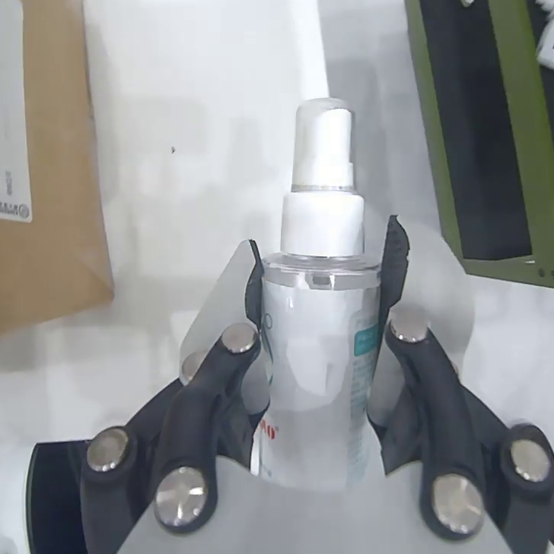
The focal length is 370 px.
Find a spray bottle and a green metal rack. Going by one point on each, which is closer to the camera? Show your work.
Spray bottle: pixel (316, 437), depth ≈ 11.4 cm
Green metal rack: pixel (536, 267), depth ≈ 46.0 cm
Depths: 11.4 < 46.0
Answer: spray bottle
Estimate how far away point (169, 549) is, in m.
0.052
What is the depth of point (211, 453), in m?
0.065
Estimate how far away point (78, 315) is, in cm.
26.9
